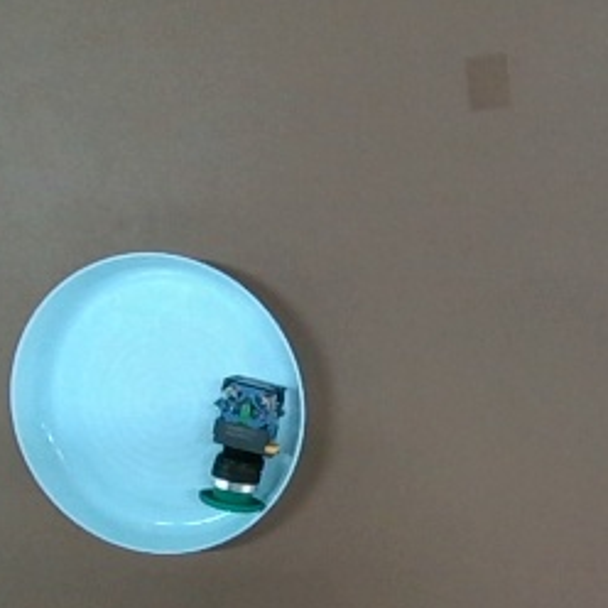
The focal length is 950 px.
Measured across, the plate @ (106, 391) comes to 187 mm.
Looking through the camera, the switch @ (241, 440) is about 560 mm away.
